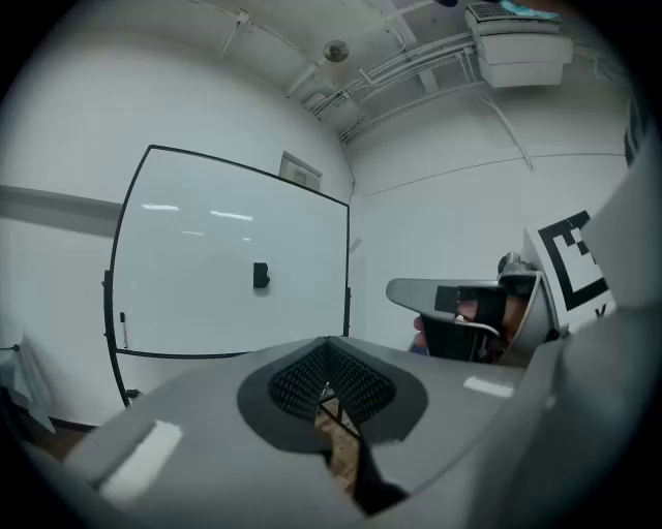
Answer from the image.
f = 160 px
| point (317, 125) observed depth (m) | 1.43 |
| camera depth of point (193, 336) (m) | 0.47 |
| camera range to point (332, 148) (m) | 1.60 |
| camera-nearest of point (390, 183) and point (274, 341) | point (274, 341) |
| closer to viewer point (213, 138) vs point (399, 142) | point (213, 138) |
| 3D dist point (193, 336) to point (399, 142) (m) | 2.31 |
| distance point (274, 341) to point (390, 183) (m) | 1.71 |
